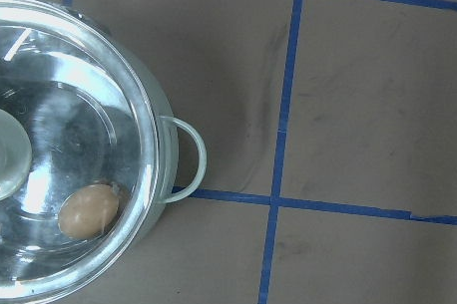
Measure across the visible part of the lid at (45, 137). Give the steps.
Real size ≈ 23.0 cm
Opposite edges: (45, 3), (45, 301)
Size in pixels = 301 - 3 = 298 px
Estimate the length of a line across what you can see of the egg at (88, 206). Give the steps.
Real size ≈ 4.6 cm
Opposite edges: (88, 185), (88, 238)
Size in pixels = 238 - 185 = 53 px
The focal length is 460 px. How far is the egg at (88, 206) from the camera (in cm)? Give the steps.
Depth = focal length * real size / size in pixels = 460 * 4.6 / 53 = 39.9 cm
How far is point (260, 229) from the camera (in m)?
0.50
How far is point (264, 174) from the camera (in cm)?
50.1
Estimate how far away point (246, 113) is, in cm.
49.8
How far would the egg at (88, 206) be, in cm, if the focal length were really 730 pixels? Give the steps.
Depth = focal length * real size / size in pixels = 730 * 4.6 / 53 = 63.4 cm
